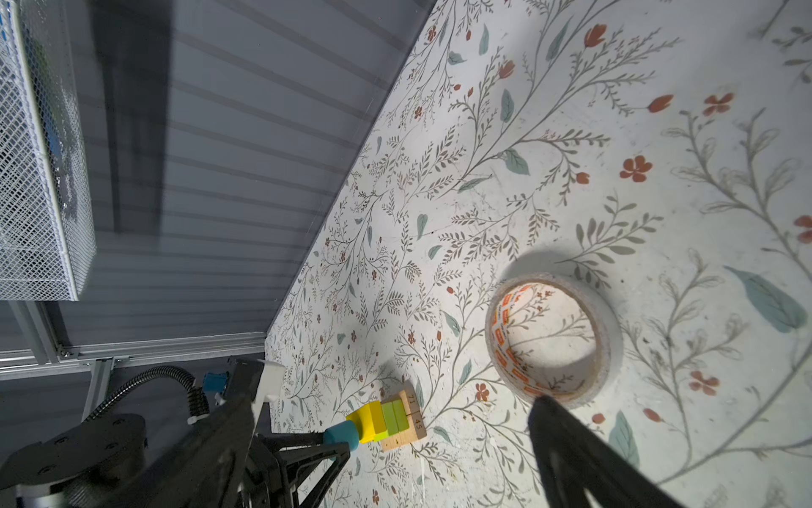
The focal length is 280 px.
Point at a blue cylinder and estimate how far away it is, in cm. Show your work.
Location: (341, 433)
Edge pixels: (326, 429), (359, 438)
Size in pixels = √((359 - 326)² + (438 - 429)²) = 34 px
Real size ≈ 3.6 cm
Depth = focal length · real size / size in pixels = 280 · 3.6 / 34 = 29.6 cm
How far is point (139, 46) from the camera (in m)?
0.33
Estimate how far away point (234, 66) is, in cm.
37.6
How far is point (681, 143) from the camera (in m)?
0.17
